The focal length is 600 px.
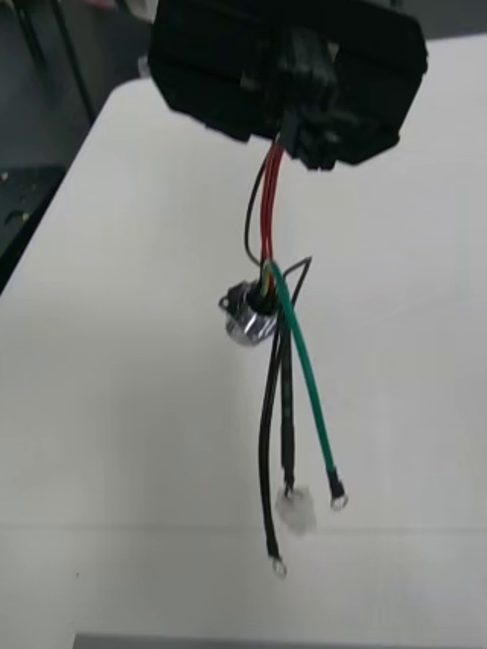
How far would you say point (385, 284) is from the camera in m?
0.58

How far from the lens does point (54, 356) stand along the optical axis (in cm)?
57.4

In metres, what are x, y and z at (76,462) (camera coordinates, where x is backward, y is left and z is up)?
(-0.472, 0.135, -0.112)

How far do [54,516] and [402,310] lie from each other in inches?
13.60

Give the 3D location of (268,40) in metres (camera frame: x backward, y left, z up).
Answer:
(-0.258, -0.010, 0.117)

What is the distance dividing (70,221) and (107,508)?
43.9cm

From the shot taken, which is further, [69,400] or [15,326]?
[15,326]

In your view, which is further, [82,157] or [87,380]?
[82,157]

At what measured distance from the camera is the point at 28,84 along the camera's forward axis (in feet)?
11.04

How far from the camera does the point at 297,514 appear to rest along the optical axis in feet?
1.32

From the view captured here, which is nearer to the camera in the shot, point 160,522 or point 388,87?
point 388,87

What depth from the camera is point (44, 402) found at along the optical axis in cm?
52.9

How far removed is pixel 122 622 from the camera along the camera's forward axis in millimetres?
368

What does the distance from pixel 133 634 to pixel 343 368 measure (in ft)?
0.87

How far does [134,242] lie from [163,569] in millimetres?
413

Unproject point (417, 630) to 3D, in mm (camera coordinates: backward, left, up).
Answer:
(-340, -104, -181)

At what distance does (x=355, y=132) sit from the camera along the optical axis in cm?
27.6

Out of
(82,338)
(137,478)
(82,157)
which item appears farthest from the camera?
(82,157)

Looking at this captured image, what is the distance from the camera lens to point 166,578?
387 mm

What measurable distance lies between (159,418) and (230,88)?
0.980 feet

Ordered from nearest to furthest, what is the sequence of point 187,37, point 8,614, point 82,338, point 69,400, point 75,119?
point 187,37 → point 8,614 → point 69,400 → point 82,338 → point 75,119

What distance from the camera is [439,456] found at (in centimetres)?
42.8

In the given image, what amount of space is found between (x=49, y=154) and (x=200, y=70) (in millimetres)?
2615
